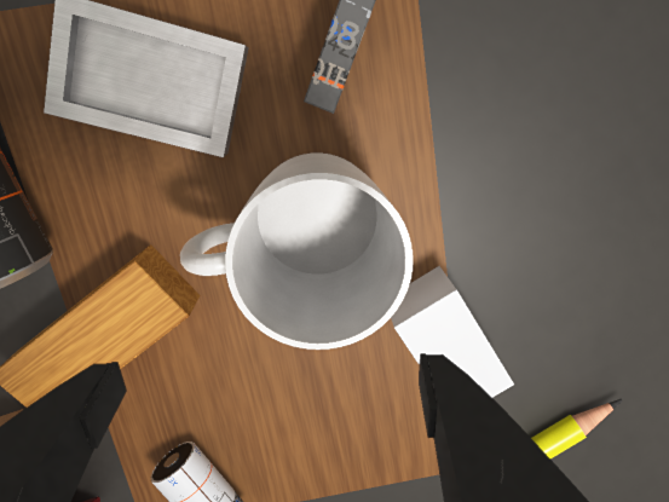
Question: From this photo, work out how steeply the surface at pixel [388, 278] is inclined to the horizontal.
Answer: about 89°

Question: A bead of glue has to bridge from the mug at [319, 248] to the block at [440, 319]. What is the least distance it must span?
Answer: about 3.1 centimetres

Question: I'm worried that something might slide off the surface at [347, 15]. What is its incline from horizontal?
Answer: about 0°

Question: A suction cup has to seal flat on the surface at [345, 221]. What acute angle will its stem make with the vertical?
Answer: about 0°

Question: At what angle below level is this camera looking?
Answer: about 72°

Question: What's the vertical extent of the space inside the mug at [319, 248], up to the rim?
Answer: about 8.7 centimetres

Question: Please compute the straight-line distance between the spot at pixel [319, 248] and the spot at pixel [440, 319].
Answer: about 8.4 centimetres

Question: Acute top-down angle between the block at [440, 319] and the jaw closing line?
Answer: about 59°

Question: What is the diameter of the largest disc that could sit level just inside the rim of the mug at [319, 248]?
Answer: about 7.6 centimetres

